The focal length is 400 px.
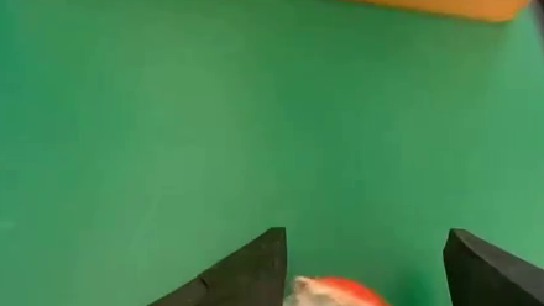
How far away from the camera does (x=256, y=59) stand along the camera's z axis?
163mm

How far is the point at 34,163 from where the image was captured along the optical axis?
5.15 inches

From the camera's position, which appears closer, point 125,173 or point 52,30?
point 125,173

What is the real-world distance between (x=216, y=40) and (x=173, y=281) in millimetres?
98

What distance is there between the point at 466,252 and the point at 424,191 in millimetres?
49

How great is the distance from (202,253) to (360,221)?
5.0 cm

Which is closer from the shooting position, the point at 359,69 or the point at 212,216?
the point at 212,216

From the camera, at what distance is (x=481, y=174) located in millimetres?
138

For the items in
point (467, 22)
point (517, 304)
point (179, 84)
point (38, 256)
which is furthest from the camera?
point (467, 22)

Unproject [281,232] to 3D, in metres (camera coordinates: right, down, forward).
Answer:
(0.003, 0.022, 0.107)

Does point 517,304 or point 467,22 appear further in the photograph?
point 467,22

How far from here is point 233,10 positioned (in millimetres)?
179

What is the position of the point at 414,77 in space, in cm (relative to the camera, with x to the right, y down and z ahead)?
(6.0, -3.2, 16.4)

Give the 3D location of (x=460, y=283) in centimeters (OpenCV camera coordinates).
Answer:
(4.2, 2.9, 8.4)

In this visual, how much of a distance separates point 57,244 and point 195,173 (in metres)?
0.043

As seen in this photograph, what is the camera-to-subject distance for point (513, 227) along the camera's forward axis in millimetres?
127

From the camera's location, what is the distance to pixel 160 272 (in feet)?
0.373

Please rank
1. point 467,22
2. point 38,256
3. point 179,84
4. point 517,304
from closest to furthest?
point 517,304 → point 38,256 → point 179,84 → point 467,22

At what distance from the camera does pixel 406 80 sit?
163mm

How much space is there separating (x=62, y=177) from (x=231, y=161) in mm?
51

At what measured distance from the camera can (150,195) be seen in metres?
0.127

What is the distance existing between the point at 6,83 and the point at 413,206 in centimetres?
14.4

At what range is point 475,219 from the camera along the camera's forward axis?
128 millimetres
